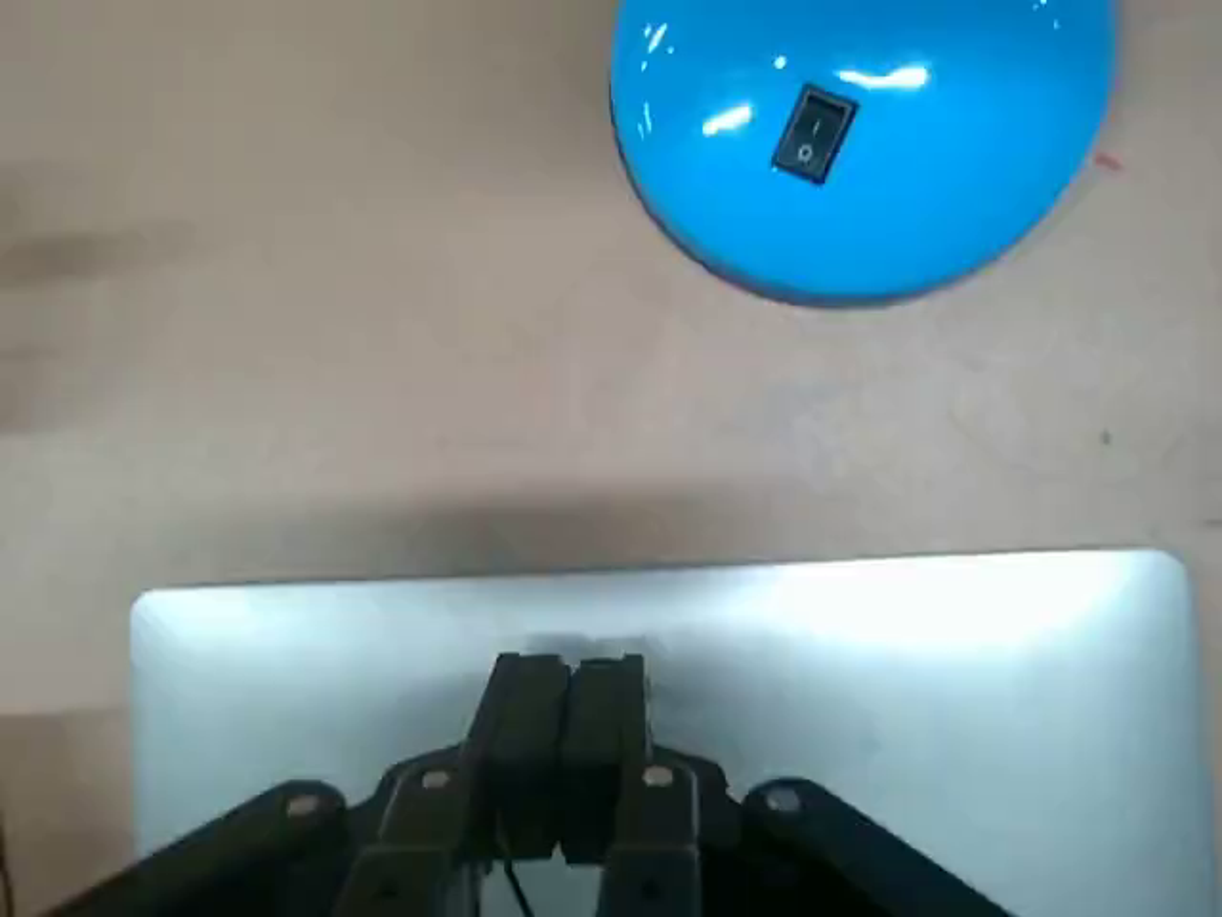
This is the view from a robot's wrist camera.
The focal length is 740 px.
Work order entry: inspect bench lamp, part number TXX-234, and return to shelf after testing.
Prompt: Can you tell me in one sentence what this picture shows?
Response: A black robotic gripper is held over a silver rectangular panel on a light tan surface, with a glossy blue rounded object bearing a black switch nearby.

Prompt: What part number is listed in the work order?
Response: The part number listed is TXX-234.

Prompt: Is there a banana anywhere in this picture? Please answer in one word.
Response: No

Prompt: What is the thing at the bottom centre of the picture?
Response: It is a black gripper with its two fingers close together.

Prompt: I'm about to grab the small black rocker switch seen at x=808, y=134. How wide is it?
Response: 0.014 m

